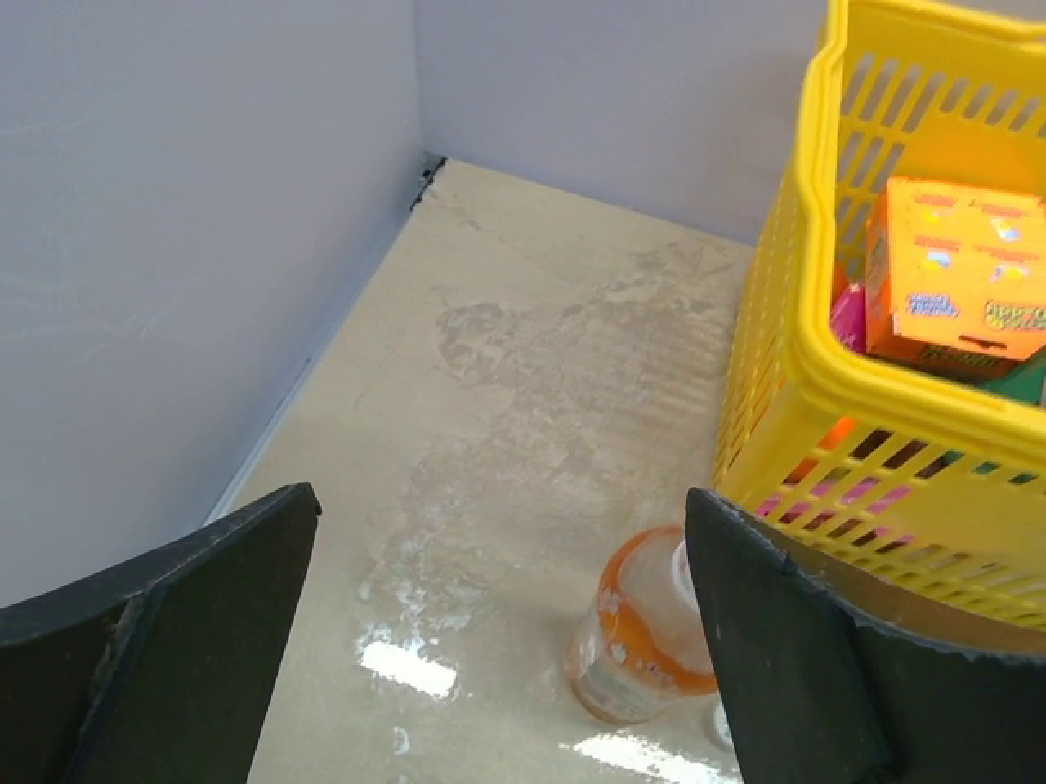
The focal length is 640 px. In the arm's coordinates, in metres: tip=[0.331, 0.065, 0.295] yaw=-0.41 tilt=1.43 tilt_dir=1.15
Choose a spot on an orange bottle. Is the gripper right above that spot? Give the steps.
Orange bottle: at (638, 652)
Where the gripper would land: (479, 697)
Error right in the picture ≈ 0.058 m
Error up in the picture ≈ -0.009 m (as if seen from straight overhead; perspective puts the point's pixel above the landing spot)
Picture right, in the arm's axes = (cos(yaw), sin(yaw)) = (cos(-0.41), sin(-0.41)) = (0.917, -0.399)
Picture up, in the arm's axes = (-sin(yaw), cos(yaw)) = (0.399, 0.917)
Move = error right * picture right + error up * picture up = 0.058 * (0.917, -0.399) + (-0.009) * (0.399, 0.917) = (0.050, -0.031) m
Goal = tip + move = (0.331, 0.065) + (0.050, -0.031) = (0.381, 0.034) m
Distance to move = sqrt(0.050^2 + (-0.031)^2) = 0.059 m
Lined up (within 0.02 m)? 0.059 >= 0.02, so no
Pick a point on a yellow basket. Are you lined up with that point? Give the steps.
Yellow basket: at (927, 497)
Where the gripper would land: (479, 697)
Error right in the picture ≈ 0.207 m
Error up in the picture ≈ 0.063 m
Picture right, in the arm's axes = (cos(yaw), sin(yaw)) = (cos(-0.41), sin(-0.41)) = (0.917, -0.399)
Picture up, in the arm's axes = (-sin(yaw), cos(yaw)) = (0.399, 0.917)
Move = error right * picture right + error up * picture up = 0.207 * (0.917, -0.399) + 0.063 * (0.399, 0.917) = (0.215, -0.025) m
Goal = tip + move = (0.331, 0.065) + (0.215, -0.025) = (0.546, 0.040) m
Distance to move = sqrt(0.215^2 + (-0.025)^2) = 0.216 m
Lined up (within 0.02 m)? 0.216 >= 0.02, so no
